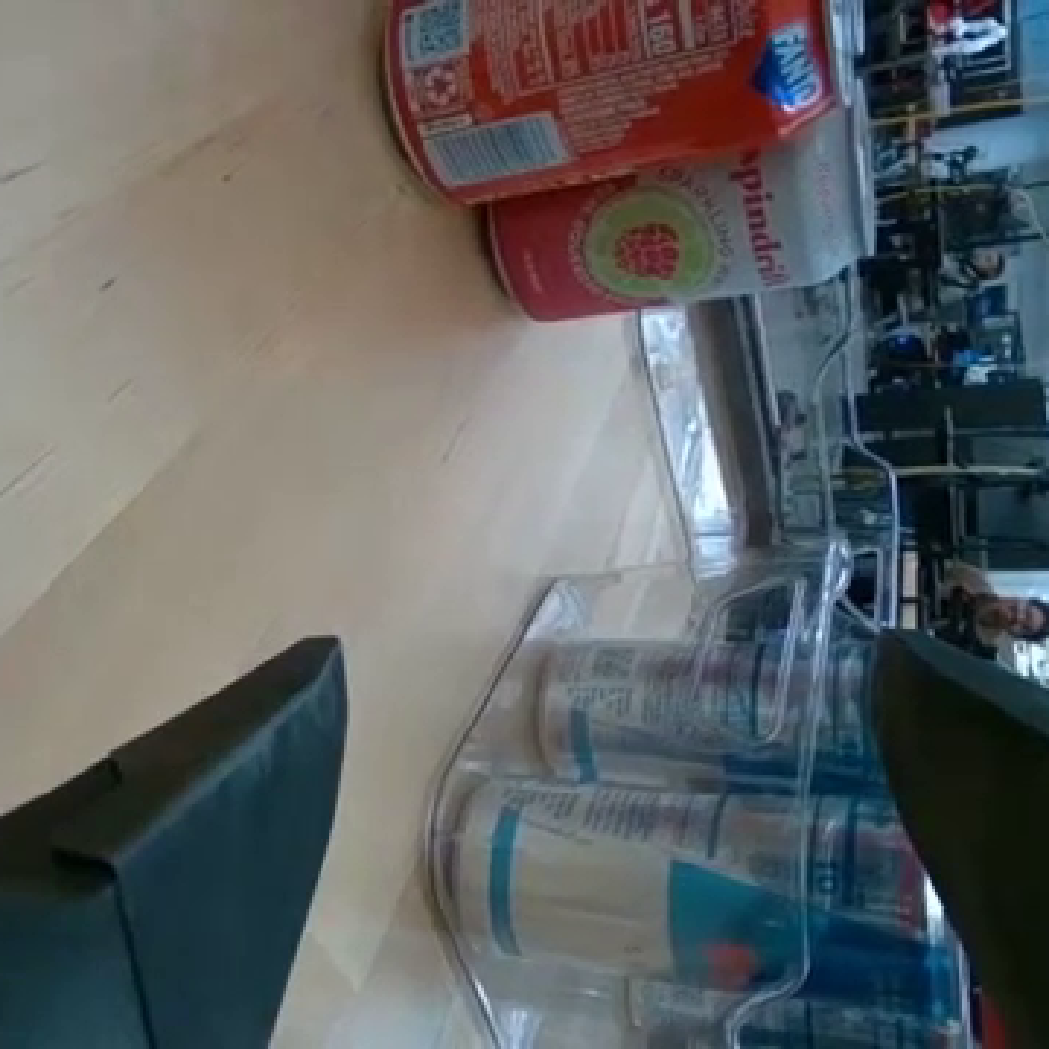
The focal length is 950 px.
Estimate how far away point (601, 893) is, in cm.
25.6
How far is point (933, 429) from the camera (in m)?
3.745
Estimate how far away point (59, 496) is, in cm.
17.0
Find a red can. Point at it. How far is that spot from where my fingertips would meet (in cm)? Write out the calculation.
Where the fingertips would meet: pixel (602, 678), depth ~ 10.9 cm
Red can: pixel (558, 91), depth ~ 25.1 cm
Ahead = object depth - fingertip depth = 25.1 - 10.9 = 14.2 cm
Right of the fingertips ~ 0.2 cm
Down from the fingertips ~ -13.2 cm
Distance = sqrt(ahead**2 + right**2 + down**2) = sqrt(14.2**2 + 0.2**2 + (-13.2)**2) = 19.4 cm
